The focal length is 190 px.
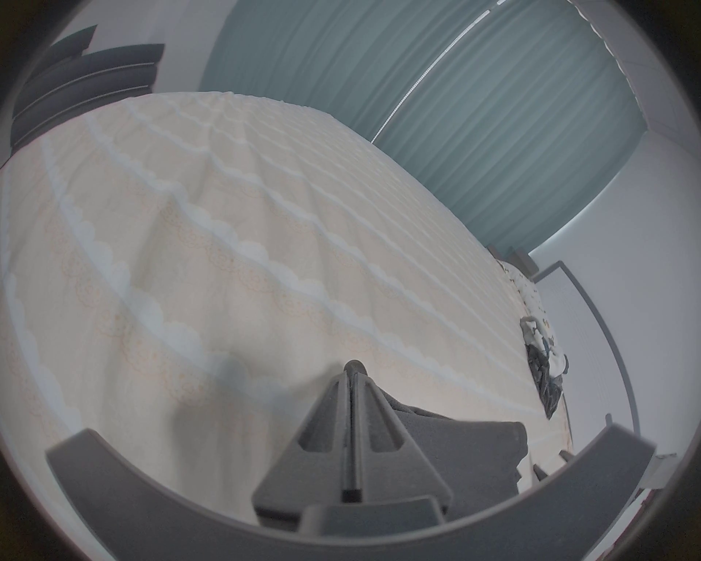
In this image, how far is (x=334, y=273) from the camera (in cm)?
16.9

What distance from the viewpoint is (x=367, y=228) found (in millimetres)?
251

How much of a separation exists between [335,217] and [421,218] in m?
0.332

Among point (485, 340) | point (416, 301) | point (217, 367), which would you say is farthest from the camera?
point (485, 340)

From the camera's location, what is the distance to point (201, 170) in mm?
140

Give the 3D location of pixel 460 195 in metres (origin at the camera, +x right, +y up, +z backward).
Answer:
(0.859, 0.650, -1.262)

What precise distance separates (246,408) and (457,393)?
206 millimetres

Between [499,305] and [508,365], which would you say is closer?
[508,365]

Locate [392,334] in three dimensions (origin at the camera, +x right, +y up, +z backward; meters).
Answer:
(0.040, -0.050, -0.168)

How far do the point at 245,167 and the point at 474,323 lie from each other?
1.370ft

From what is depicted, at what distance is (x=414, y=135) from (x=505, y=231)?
111.2cm

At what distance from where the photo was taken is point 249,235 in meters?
0.136

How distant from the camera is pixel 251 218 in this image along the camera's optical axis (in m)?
0.146

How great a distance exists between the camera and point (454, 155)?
1084 mm

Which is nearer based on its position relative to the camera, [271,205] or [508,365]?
[271,205]

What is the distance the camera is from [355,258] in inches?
7.80

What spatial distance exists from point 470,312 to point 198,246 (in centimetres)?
39.7

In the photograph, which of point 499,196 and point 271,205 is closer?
point 271,205

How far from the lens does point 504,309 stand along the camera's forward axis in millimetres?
534

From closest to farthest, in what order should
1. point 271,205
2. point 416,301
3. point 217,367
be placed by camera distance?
point 217,367
point 271,205
point 416,301

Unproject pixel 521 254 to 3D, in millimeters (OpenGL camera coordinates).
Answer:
(1583, 236, -1358)

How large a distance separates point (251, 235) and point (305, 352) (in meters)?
0.098

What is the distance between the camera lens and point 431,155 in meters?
1.128
